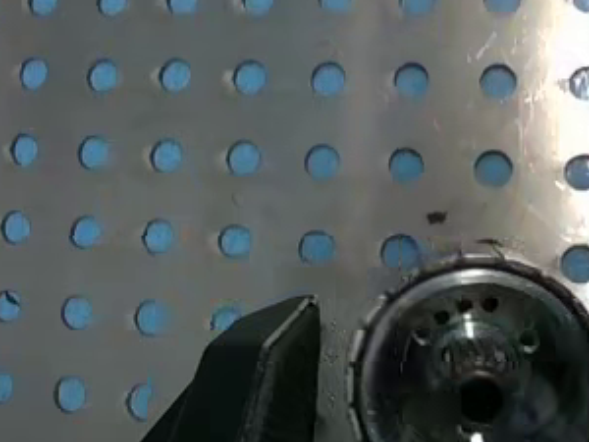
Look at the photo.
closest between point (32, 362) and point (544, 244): Point (544, 244)
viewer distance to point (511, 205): 125 mm
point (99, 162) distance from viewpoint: 152 mm
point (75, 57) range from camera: 157 mm
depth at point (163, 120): 148 mm
